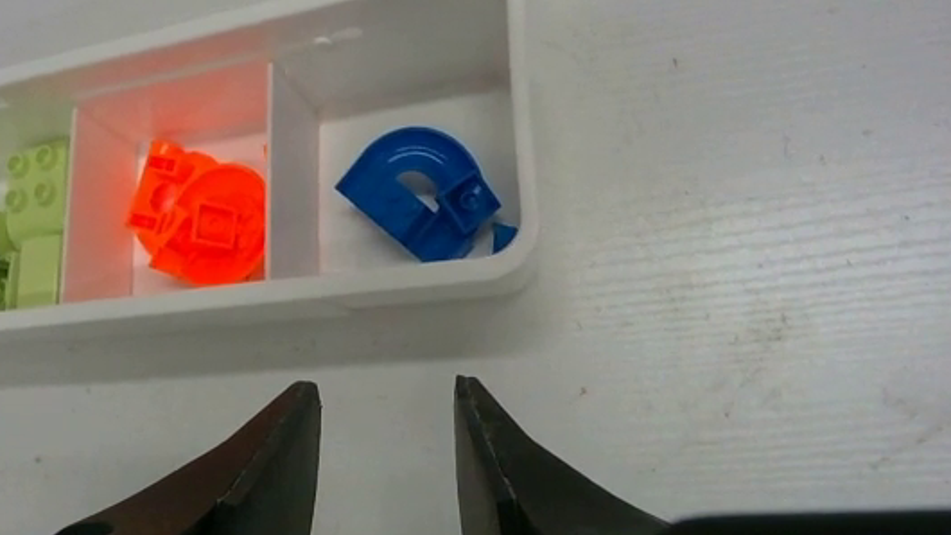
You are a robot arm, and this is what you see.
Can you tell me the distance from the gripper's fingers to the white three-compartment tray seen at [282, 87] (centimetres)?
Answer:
14.3 cm
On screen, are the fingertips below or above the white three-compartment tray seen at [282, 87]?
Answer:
below
